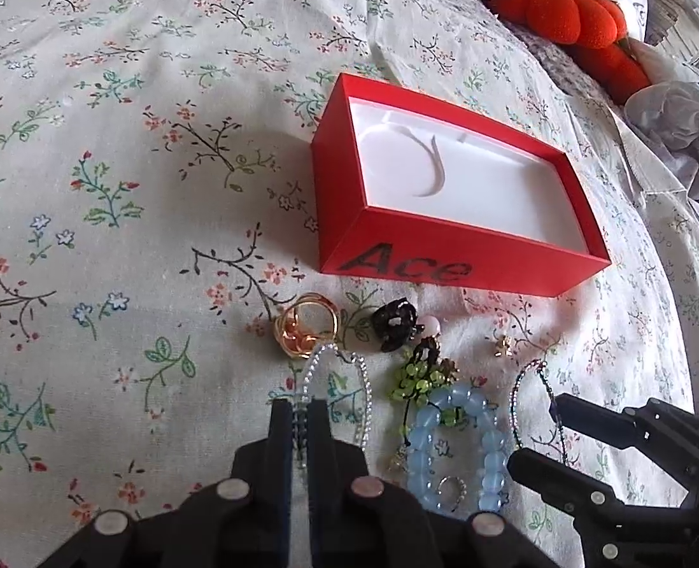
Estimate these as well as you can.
<question>Find the distance between point <241, 96> and the camera.</question>
<answer>22 cm or so.</answer>
<question>Looking at this photo, is the black charm @ <395, 323> farther from the camera than the small gold earring @ <503, 347>? Return a boolean.</question>
<answer>False</answer>
<question>Where along the depth axis is point <284, 184>, counting from the camera?</question>
<answer>I'd say 20 cm.</answer>
<question>Would you say point <398, 346> lies more than 9 cm from where the camera is? Return a boolean.</question>
<answer>True</answer>
<question>What's the camera's distance to point <56, 537>?</question>
<answer>The depth is 9 cm.</answer>
<question>In this picture, how far from the camera is point <183, 353>?</question>
<answer>It's roughly 14 cm from the lens.</answer>
<question>Which is nearer in depth, point <70, 298> or point <95, 477>?</question>
<answer>Point <95, 477> is nearer the lens.</answer>
